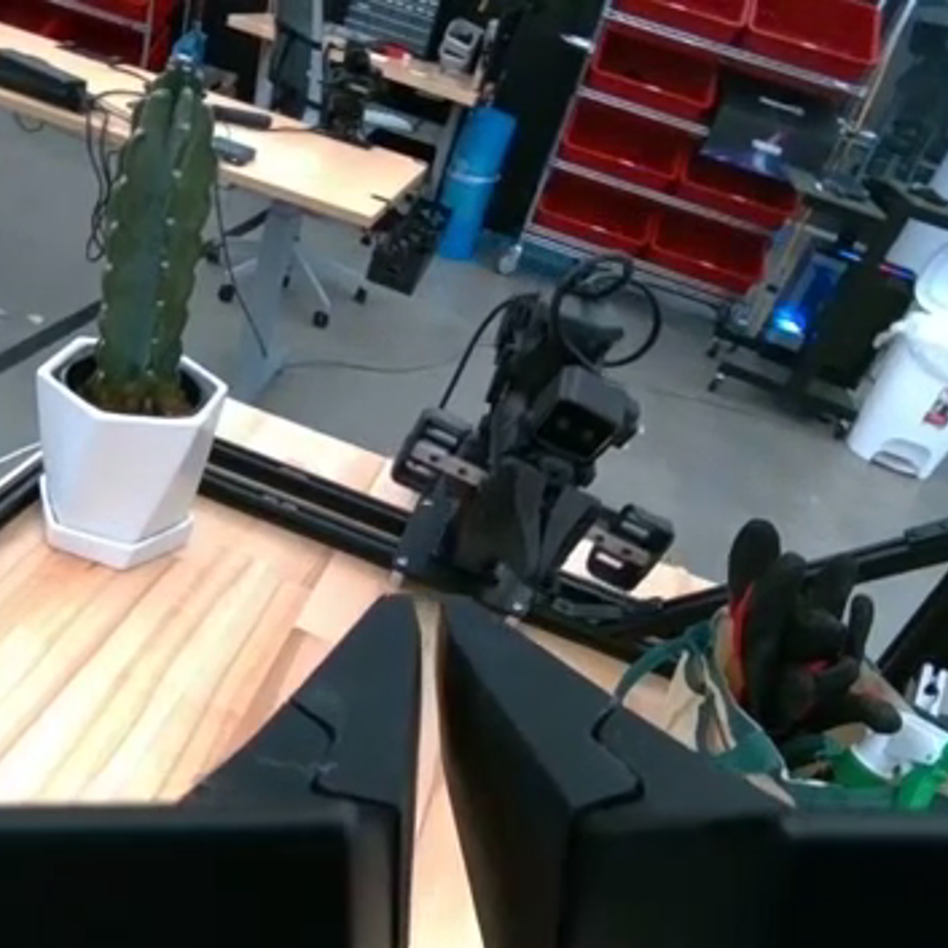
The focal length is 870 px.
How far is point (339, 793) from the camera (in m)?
0.060
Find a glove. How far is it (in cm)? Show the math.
Location: (801, 619)
Endpoints: (771, 525), (822, 731)
Span in the image = sqrt((822 - 771)^2 + (731 - 525)^2) = 212 px
True span ≈ 13.1 cm
Depth = focal length * true span / span in the image = 870 * 13.1 / 212 = 53.8 cm
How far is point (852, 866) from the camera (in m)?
0.035
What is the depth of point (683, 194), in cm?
405.1
